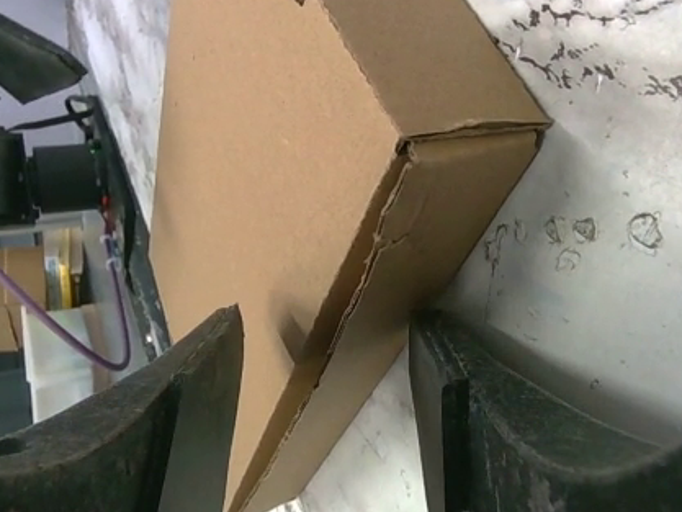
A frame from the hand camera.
> How far away from the viewer does point (130, 174) sit? Measure in cm. Reply in plain English.
52.7 centimetres or so.
> Point (85, 192) to point (504, 22), how far? Measure in cm. Reply in plain English.
Around 53.7 centimetres, point to point.
> For this image, determine the depth of point (504, 22). Measure in cm. Reply in plain English.
The camera is 11.7 centimetres from point (504, 22).
> Along the viewing direction, how far away is point (517, 309)? Measure in cm. Reply in plain English.
It's about 12.6 centimetres away.
> Tell me the distance from the viewpoint to point (478, 218). Measure in cm. Reply in plain English.
Its depth is about 12.4 centimetres.
> point (318, 136) further than 6 centimetres from cam
True or false?
True.
> closest to cam between point (355, 224) and point (85, 192)? Reply in plain English.
That would be point (355, 224).
> What distance is there between point (130, 174) and point (318, 136)? Measure in cm. Reply in plain English.
The distance is about 44.0 centimetres.
